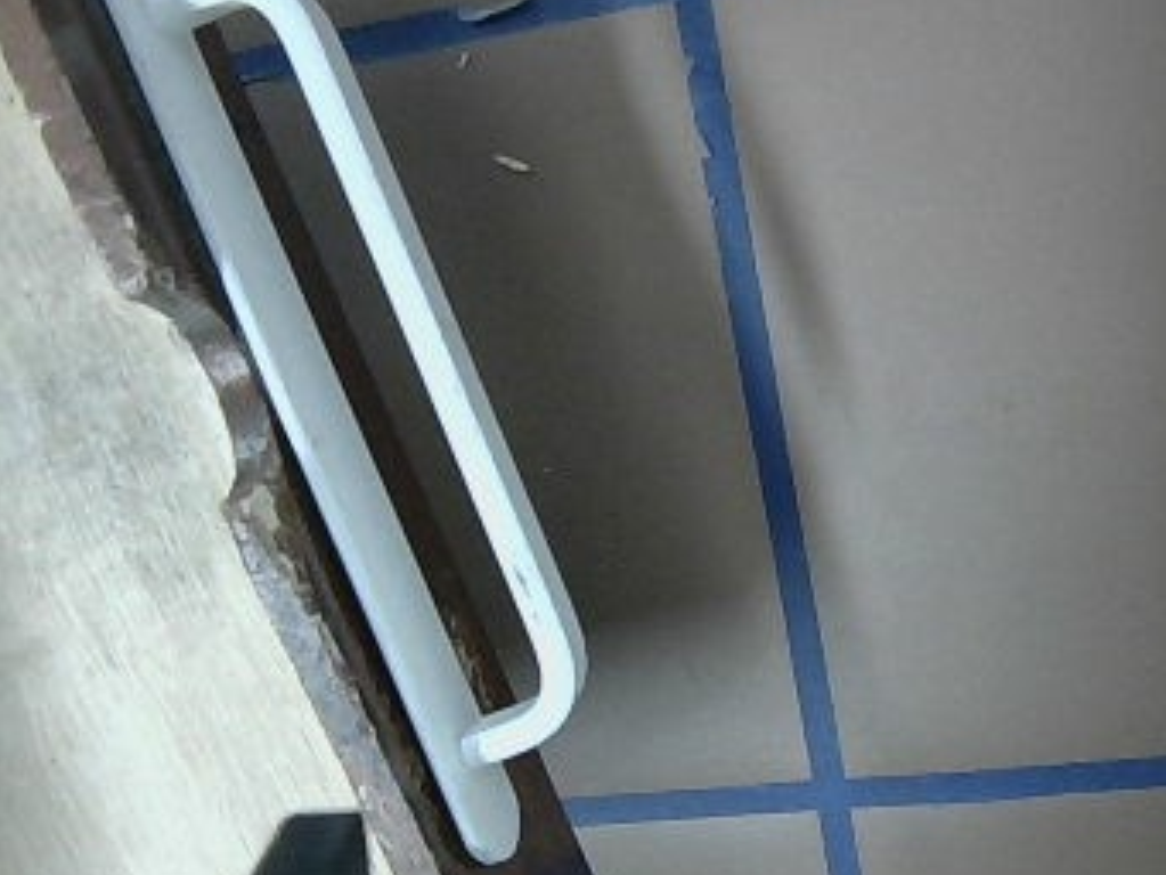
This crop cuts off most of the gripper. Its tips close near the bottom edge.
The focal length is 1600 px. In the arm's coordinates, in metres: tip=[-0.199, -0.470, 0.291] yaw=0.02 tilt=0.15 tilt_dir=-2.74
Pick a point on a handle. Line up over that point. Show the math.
Handle: at (155, 11)
Spot straight below the gripper: (945, 328)
Error right in the image: about -0.144 m
Error up in the image: about 0.084 m
Image right, in the arm's axes = (cos(yaw), sin(yaw)) = (cos(0.02), sin(0.02)) = (1.000, 0.020)
Image up, in the arm's axes = (-sin(yaw), cos(yaw)) = (-0.020, 1.000)
Move = error right * image right + error up * image up = -0.144 * (1.000, 0.020) + 0.084 * (-0.020, 1.000) = (-0.146, 0.081) m
Goal = tip + move = (-0.199, -0.470) + (-0.146, 0.081) = (-0.345, -0.389) m
Distance to move = sqrt((-0.146)^2 + 0.081^2) = 0.167 m
Already lined up (within 0.02 m)? 0.167 >= 0.02, so no
